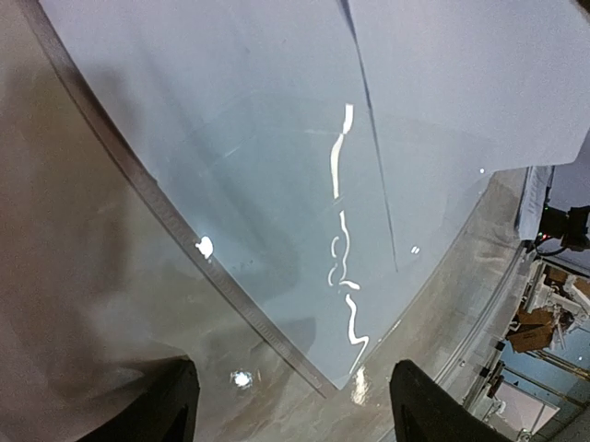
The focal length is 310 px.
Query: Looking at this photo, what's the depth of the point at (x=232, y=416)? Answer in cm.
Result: 11.6 centimeters.
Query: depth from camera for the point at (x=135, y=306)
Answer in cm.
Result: 7.8 centimeters.
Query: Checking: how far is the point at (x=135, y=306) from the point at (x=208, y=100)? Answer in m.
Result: 0.059 meters.
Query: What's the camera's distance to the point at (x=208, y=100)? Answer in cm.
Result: 7.5 centimeters.
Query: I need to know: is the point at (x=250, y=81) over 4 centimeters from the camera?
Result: Yep.
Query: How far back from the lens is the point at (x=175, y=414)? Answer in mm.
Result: 74 millimeters.
